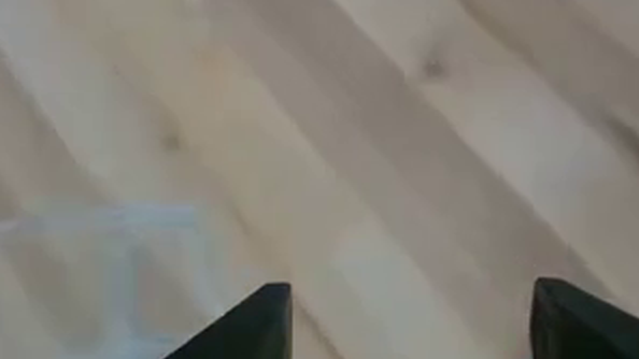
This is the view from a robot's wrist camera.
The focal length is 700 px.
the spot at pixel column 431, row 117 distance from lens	254 mm
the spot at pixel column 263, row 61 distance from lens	284 mm
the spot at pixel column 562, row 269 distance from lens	235 mm
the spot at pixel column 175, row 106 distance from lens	304 mm
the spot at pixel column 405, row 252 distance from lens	260 mm
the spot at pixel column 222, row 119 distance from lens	294 mm
